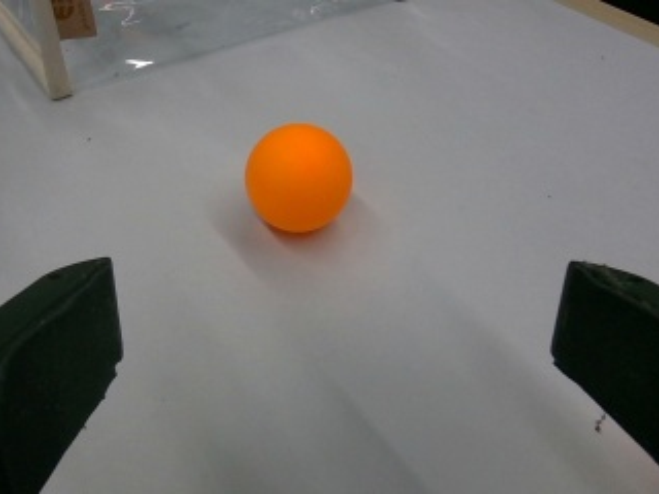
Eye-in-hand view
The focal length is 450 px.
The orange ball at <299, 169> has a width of 3.8cm.
